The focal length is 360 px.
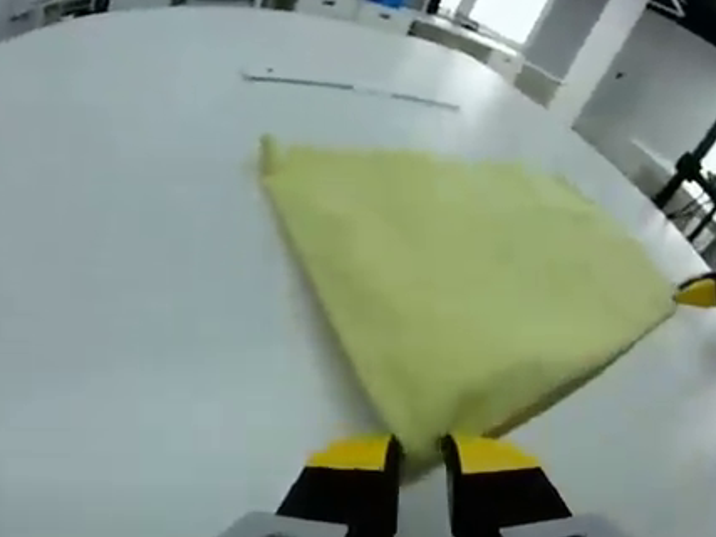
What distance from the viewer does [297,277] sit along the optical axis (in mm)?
169

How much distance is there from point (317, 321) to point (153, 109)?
246 millimetres

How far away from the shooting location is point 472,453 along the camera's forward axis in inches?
3.40

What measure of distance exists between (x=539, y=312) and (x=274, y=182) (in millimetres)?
175

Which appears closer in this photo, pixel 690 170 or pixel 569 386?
pixel 569 386

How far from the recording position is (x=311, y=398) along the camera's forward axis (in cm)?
13.0

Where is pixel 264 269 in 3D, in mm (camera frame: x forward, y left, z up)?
(167, 45, 0)

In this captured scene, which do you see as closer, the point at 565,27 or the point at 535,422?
the point at 535,422

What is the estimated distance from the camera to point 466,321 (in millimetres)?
157

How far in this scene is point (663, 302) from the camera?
0.253 metres

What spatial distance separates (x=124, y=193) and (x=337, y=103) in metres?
0.235

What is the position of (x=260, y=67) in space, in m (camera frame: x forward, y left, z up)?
(0.359, 0.122, 0.231)

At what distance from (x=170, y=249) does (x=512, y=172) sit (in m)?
0.314

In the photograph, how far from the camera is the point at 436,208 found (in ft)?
0.772

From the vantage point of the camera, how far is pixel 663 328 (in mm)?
229

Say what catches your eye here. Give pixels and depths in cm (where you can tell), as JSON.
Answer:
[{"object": "yellow garment", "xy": [448, 276], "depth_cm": 17.8}, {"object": "white counter", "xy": [72, 292]}]

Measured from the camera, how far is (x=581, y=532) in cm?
4.6

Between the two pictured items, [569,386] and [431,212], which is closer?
[569,386]
